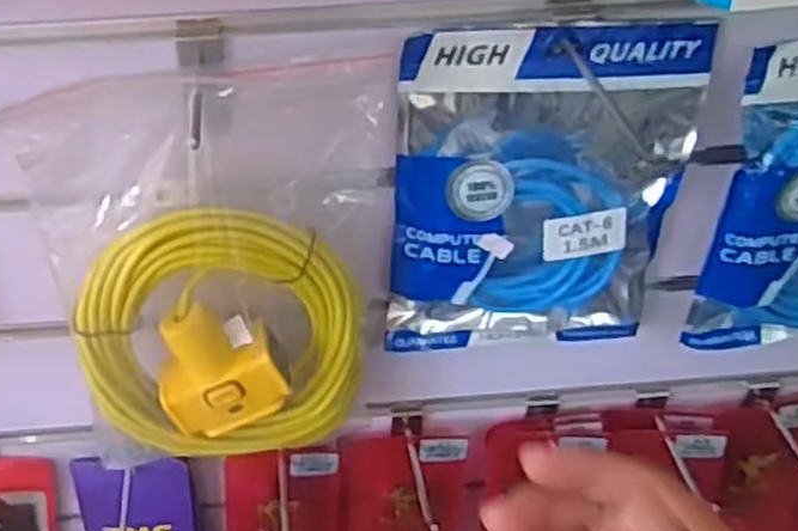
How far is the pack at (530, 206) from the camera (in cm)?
55.3
